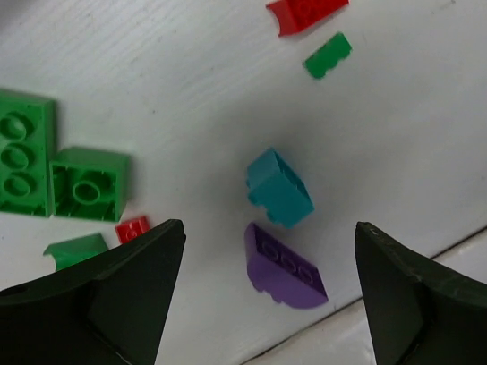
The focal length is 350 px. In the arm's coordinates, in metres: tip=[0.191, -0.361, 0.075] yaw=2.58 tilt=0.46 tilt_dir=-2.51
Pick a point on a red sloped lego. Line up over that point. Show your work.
Red sloped lego: pixel (313, 3)
Where the gripper would land: (258, 193)
Offset right in the image ≈ 0.030 m
Offset up in the image ≈ 0.086 m
Image right, in the arm's axes = (cos(yaw), sin(yaw)) = (cos(2.58), sin(2.58)) = (-0.846, 0.533)
Image up, in the arm's axes = (-sin(yaw), cos(yaw)) = (-0.533, -0.846)
Move = offset right × image right + offset up × image up = 0.030 × (-0.846, 0.533) + 0.086 × (-0.533, -0.846) = (-0.071, -0.057) m
New position = tip + move = (0.191, -0.361) + (-0.071, -0.057) = (0.120, -0.418) m
Length of the move = √((-0.071)² + (-0.057)²) = 0.091 m
Lined up already (within 0.02 m)? 0.091 ≥ 0.02, so no
